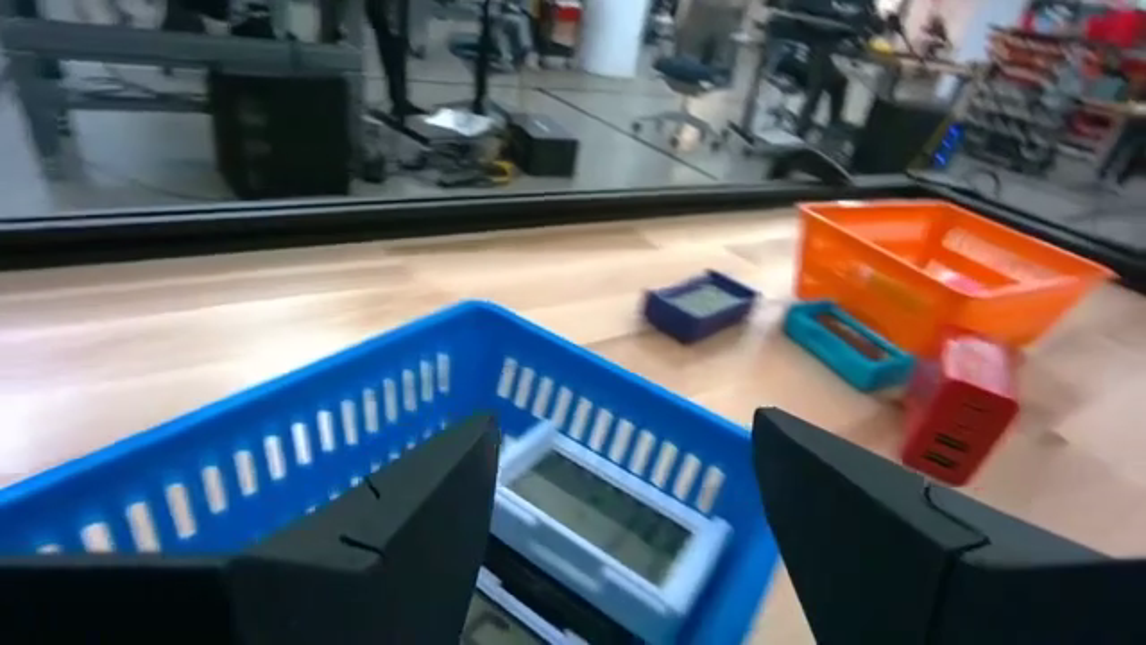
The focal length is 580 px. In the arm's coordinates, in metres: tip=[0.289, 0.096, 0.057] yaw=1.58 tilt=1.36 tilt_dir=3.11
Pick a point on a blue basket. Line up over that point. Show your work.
Blue basket: at (237, 473)
Going straight down, the gripper lands at: (582, 597)
Gap right in the picture ≈ -0.085 m
Gap up in the picture ≈ 0.015 m
Picture right, in the arm's axes = (cos(yaw), sin(yaw)) = (cos(1.58), sin(1.58)) = (-0.009, 1.000)
Picture up, in the arm's axes = (-sin(yaw), cos(yaw)) = (-1.000, -0.009)
Move = gap right × picture right + gap up × picture up = -0.085 × (-0.009, 1.000) + 0.015 × (-1.000, -0.009) = (-0.014, -0.085) m
Target = tip + move = (0.289, 0.096) + (-0.014, -0.085) = (0.275, 0.011) m
Distance to move = √((-0.014)² + (-0.085)²) = 0.086 m
Lined up before the move (within 0.02 m)? 0.086 ≥ 0.02, so no
